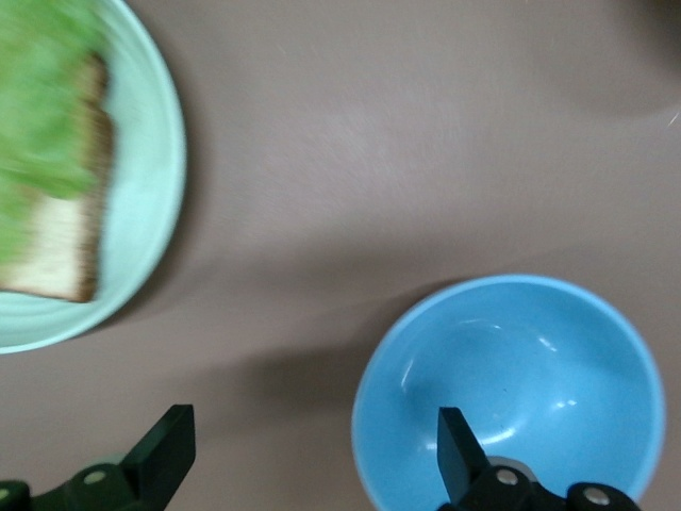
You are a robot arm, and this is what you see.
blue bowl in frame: Yes.
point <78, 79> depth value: 0.187 meters.
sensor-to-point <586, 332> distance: 0.192 meters.
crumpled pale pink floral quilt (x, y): Not found.
